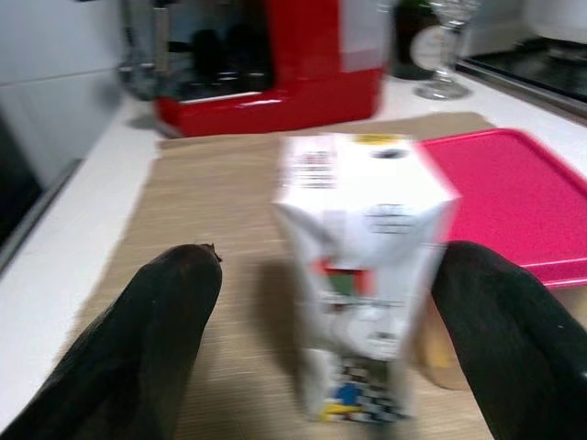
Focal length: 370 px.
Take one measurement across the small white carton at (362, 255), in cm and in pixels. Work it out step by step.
Actual size ≈ 10.3 cm
Edge pixels: (352, 419), (370, 134)
Size in pixels = √((370 − 352)² + (419 − 134)²) = 286 px
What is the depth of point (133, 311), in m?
0.065
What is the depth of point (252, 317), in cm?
18.5
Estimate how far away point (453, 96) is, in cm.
44.0
